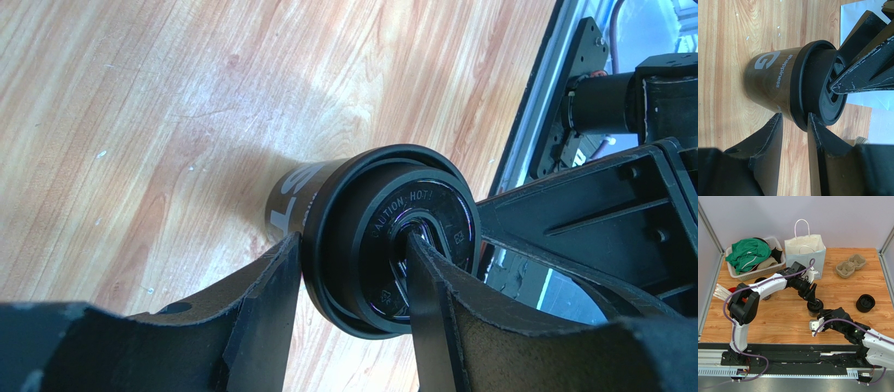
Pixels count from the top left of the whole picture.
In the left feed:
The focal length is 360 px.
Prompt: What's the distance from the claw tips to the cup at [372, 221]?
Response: The fingertips are 2.3 cm from the cup at [372, 221].

